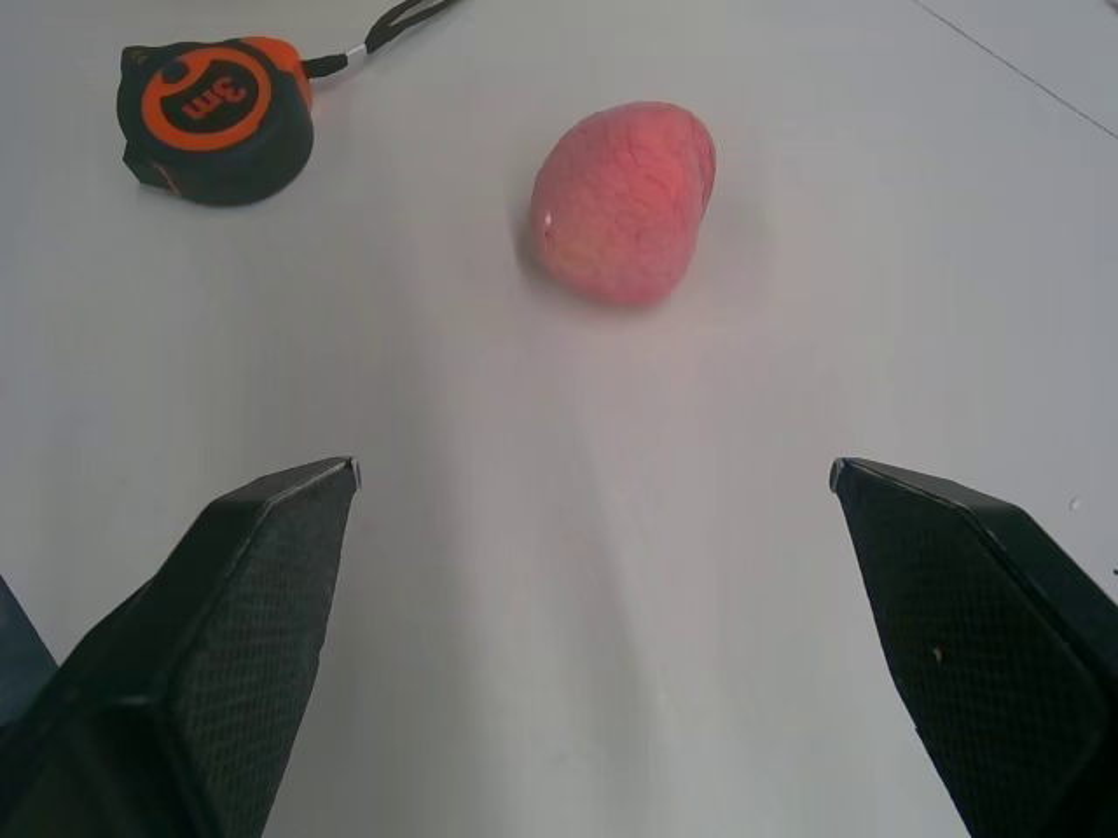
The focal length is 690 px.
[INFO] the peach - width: 2.1in
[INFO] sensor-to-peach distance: 7.9in
